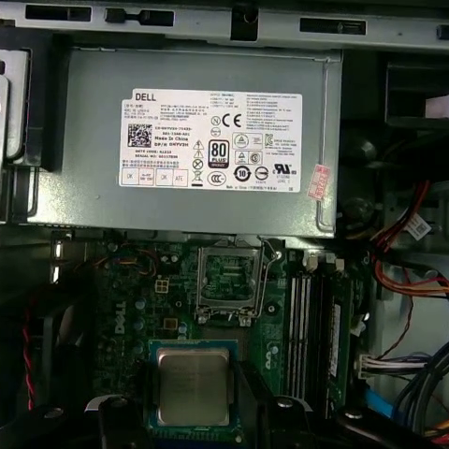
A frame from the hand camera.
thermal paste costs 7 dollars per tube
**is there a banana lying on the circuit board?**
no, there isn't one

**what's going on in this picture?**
a gripper is holding a square metal-topped chip over the inside of a dell computer, with a green motherboard and a labelled power supply in view.

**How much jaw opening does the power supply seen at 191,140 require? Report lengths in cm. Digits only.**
7.8

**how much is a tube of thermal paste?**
7 dollars

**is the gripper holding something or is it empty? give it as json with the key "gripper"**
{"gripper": "holding something"}

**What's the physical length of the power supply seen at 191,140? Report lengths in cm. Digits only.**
11.8

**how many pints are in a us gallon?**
8 pints

